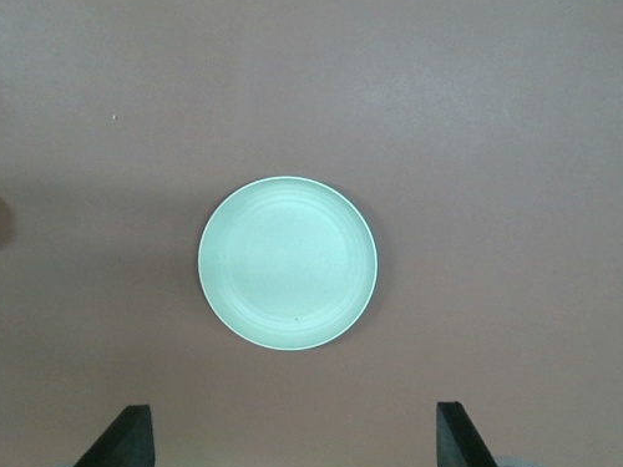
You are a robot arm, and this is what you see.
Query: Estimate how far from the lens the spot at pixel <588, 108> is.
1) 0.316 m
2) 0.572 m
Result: 2)
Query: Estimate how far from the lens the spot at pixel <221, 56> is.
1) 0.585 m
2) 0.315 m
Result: 1)
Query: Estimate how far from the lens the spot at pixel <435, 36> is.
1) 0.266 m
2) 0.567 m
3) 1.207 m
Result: 2)
